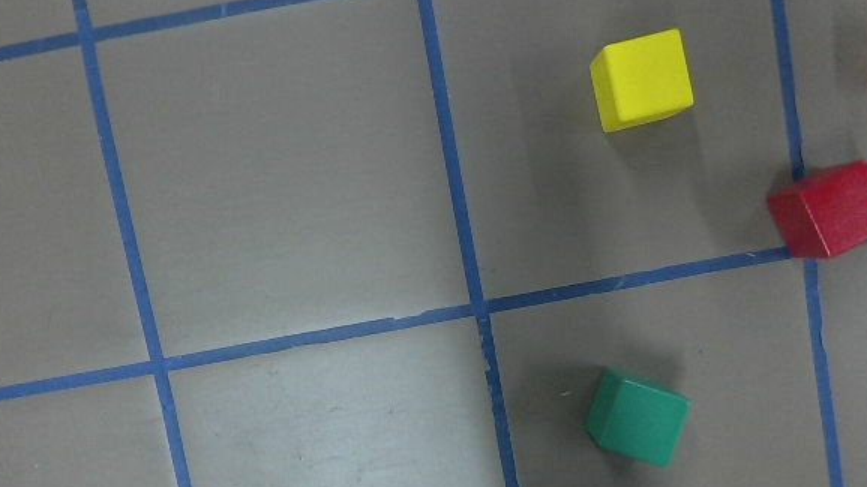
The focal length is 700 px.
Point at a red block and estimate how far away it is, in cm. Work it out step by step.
Location: (831, 210)
Opposite edges: (813, 174), (848, 249)
Span in the image = √((848 - 813)² + (249 - 174)²) = 83 px
True span ≈ 5.5 cm
Depth = focal length · true span / span in the image = 700 · 5.5 / 83 = 46.4 cm
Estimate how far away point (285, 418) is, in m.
0.514
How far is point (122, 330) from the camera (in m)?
0.507
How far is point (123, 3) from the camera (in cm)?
48.5
